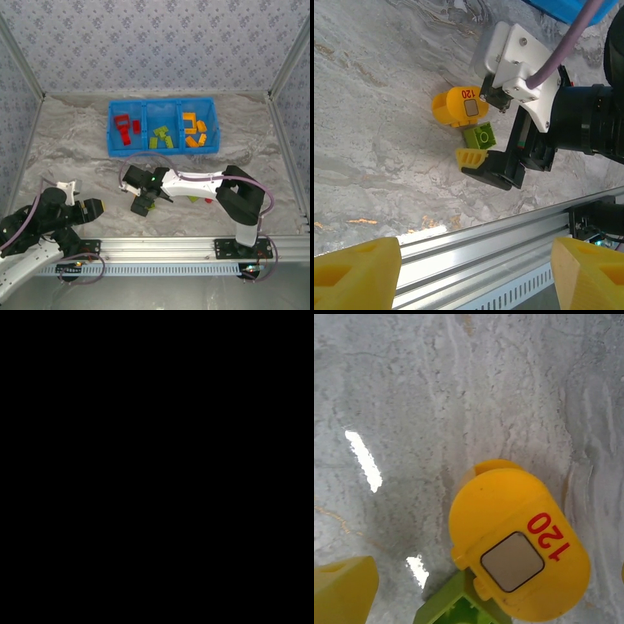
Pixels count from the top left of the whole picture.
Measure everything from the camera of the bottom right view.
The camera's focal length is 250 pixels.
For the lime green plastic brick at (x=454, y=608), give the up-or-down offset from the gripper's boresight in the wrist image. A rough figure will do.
down 3 cm
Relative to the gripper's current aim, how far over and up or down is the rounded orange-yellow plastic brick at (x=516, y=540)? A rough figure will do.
right 1 cm, up 1 cm
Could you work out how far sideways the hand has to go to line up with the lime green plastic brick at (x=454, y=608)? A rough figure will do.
left 2 cm
